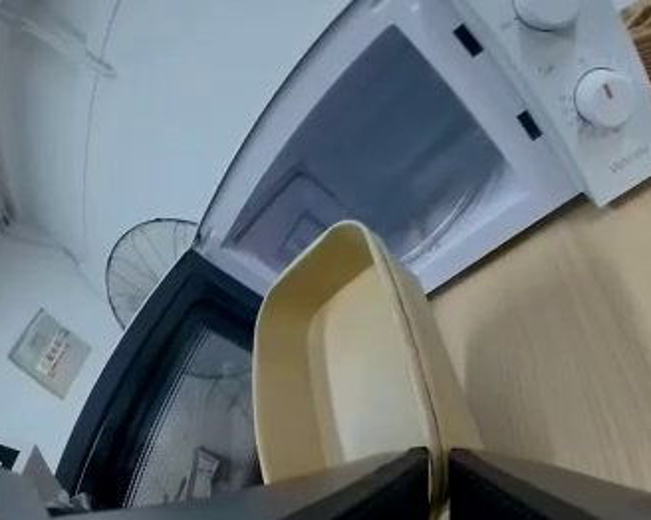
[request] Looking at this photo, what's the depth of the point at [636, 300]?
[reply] ~13cm
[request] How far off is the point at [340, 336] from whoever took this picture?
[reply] ~20cm
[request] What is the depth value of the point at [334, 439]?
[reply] ~17cm
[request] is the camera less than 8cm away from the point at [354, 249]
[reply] nope
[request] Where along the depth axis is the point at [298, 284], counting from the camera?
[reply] ~22cm
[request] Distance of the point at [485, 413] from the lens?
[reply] ~19cm
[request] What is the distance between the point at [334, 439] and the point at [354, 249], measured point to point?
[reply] ~12cm
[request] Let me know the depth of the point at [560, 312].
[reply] ~18cm
